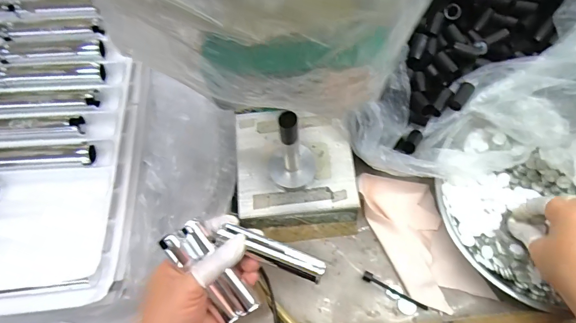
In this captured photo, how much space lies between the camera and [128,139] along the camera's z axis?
36.3cm

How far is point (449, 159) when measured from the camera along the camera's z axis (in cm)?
39.8

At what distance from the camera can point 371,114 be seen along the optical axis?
0.378 m

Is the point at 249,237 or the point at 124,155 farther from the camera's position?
the point at 124,155

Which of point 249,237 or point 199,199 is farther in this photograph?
point 199,199

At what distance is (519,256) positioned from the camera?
38.2 centimetres

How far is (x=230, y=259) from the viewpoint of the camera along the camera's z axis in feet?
0.964

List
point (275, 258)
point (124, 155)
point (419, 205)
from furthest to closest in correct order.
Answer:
point (419, 205)
point (124, 155)
point (275, 258)

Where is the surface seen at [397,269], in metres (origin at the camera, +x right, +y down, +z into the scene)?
(0.115, 0.114, 0.385)

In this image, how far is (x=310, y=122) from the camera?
409mm

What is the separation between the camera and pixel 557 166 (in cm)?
37.8

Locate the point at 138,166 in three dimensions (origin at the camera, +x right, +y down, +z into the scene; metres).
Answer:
(-0.143, 0.005, 0.362)

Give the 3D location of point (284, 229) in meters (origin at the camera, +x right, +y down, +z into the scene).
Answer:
(-0.003, 0.076, 0.411)

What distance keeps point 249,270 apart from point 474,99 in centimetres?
29.8

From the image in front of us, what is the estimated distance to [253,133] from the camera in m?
0.410

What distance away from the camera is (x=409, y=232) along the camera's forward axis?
1.280 feet

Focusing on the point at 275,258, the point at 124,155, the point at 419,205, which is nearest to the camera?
the point at 275,258

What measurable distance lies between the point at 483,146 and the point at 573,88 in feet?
0.324

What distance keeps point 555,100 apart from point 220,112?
1.145 ft

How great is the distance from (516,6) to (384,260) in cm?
34.5

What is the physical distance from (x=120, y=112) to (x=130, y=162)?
4.9 cm

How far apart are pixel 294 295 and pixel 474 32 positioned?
39.1 centimetres

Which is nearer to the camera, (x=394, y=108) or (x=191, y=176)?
(x=191, y=176)
